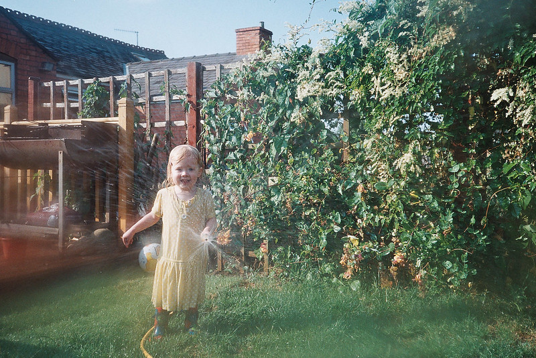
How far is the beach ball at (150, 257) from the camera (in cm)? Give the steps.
Edges: (156, 243), (147, 271)
Real span ≈ 33.2 cm
Apparent span = √((156 - 147)² + (271 - 243)²) = 29 px
Focal length ≈ 440 px
Depth = focal length × real span / apparent span = 440 × 33.2 / 29 = 503.7 cm
